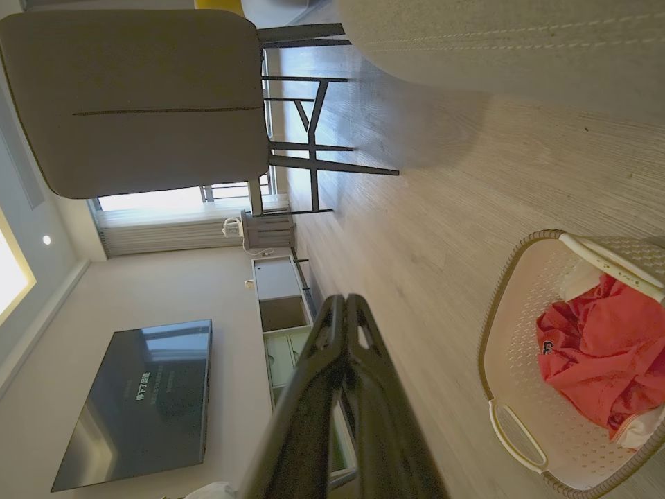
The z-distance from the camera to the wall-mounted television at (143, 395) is 6.6 feet.
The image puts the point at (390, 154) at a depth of 3.7 feet.
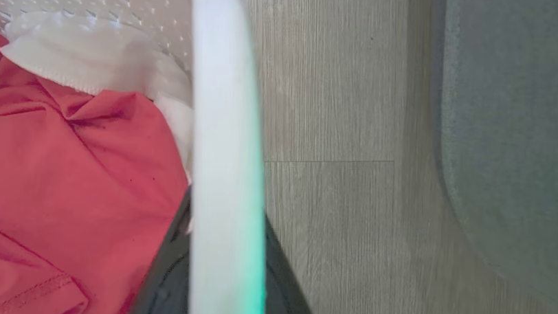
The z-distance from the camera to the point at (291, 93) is 1.1 feet.
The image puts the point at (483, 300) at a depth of 1.2 feet.
